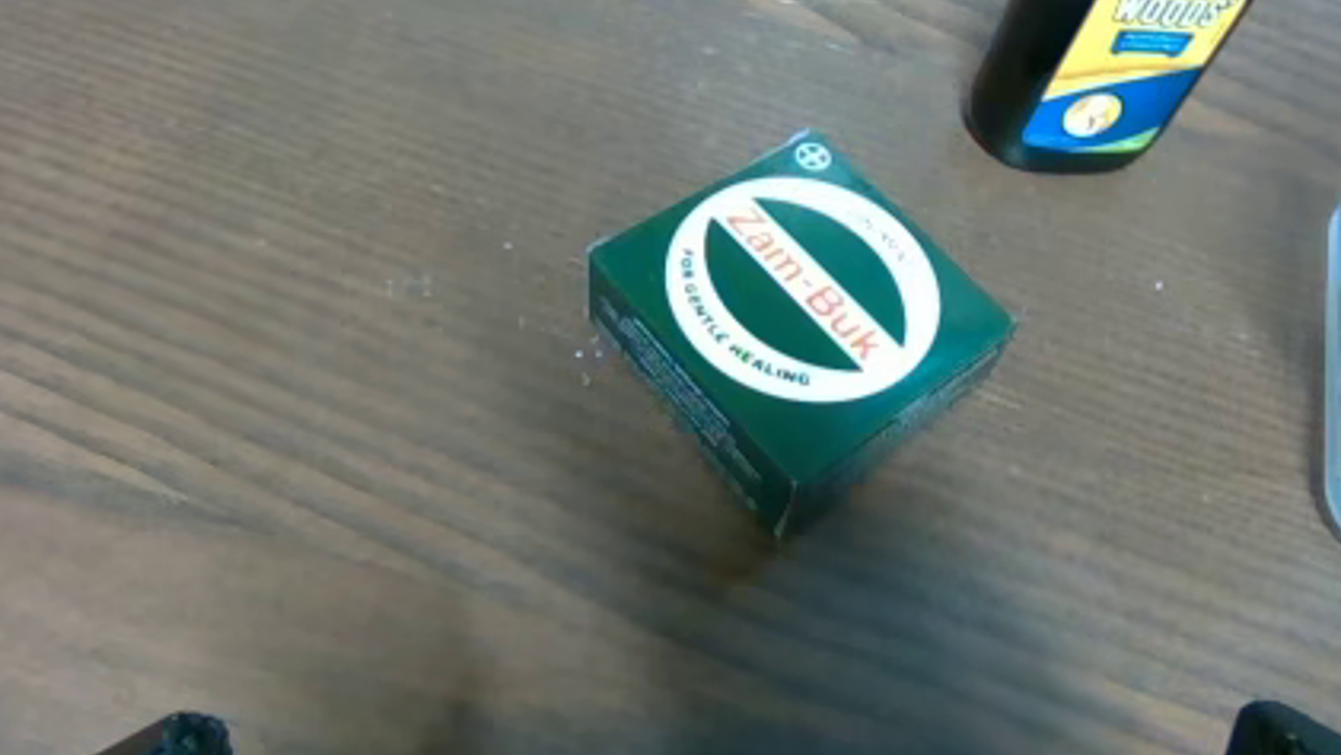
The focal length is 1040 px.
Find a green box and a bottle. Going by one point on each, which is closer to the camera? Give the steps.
Green box: pixel (801, 326), depth ≈ 20.5 cm
Bottle: pixel (1129, 14), depth ≈ 22.8 cm
Depths: 20.5 < 22.8
Closer to the camera: green box
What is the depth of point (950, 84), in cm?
28.4
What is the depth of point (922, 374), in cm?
20.3
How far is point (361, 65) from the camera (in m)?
0.261
